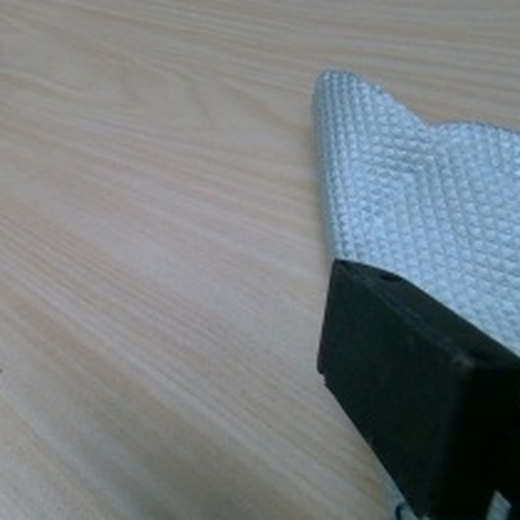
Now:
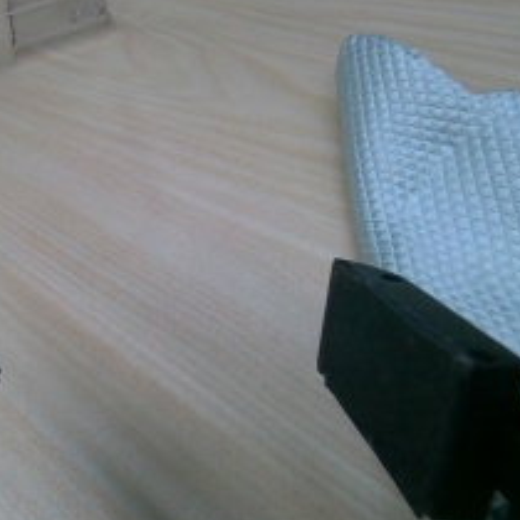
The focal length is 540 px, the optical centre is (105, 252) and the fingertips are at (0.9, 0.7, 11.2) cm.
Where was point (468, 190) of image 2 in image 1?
[426, 213]
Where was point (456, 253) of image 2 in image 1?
[415, 271]
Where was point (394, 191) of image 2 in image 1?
[361, 215]
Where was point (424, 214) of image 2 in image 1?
[387, 235]
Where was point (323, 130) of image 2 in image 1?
[301, 157]
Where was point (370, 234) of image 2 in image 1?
[338, 253]
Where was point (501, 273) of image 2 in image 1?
[454, 289]
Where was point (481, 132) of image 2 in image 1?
[437, 161]
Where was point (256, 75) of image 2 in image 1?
[241, 106]
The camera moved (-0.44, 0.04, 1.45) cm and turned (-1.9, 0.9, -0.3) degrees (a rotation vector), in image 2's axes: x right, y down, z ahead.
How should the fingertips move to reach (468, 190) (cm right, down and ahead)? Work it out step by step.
In image 1: (426, 213)
Lens distortion: small
Without the rotation = (426, 213) rotated by (1.9, -0.9, 0.3) degrees = (416, 197)
Shift in x = 416 - 468 = -52 px
Pixels from centre = 416 - 105 = 311 px
Depth = (focal length * move right - pixels from centre * move ahead) / shift = (540 * (-0.44) - 311 * 1.45) / (-52) = (-237.6 - 450.95) / (-52) = -688.55 / (-52) = 13.2 cm
Right of the camera = (x - centre x) * depth / focal length = (468 - 105) * 13.2 / 540 = 8.9 cm
Down from the camera = (y - centre y) * depth / focal length = (190 - 252) * 13.2 / 540 = -1.5 cm
From the fingertips = (right, down, depth) - fingertips = (8.9, -1.5, 13.2) - (0.9, 0.7, 11.2) = (8.0, -2.2, 2.0) cm
Between the fingers? no
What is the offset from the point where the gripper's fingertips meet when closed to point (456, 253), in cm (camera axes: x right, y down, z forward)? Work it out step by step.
In image 1: (415, 271)
Lens distortion: small
Without the rotation = (415, 271) rotated by (1.9, -0.9, 0.3) degrees = (404, 255)
Shift in x = 404 - 456 = -52 px
Pixels from centre = 404 - 105 = 299 px
Depth = (focal length * move right - pixels from centre * move ahead) / shift = (540 * (-0.44) - 299 * 1.45) / (-52) = (-237.6 - 433.55) / (-52) = -671.15 / (-52) = 12.9 cm
Right of the camera = (x - centre x) * depth / focal length = (456 - 105) * 12.9 / 540 = 8.4 cm
Down from the camera = (y - centre y) * depth / focal length = (253 - 252) * 12.9 / 540 = 0.0 cm
From the fingertips = (right, down, depth) - fingertips = (8.4, 0.0, 12.9) - (0.9, 0.7, 11.2) = (7.5, -0.7, 1.7) cm
Between the fingers? no
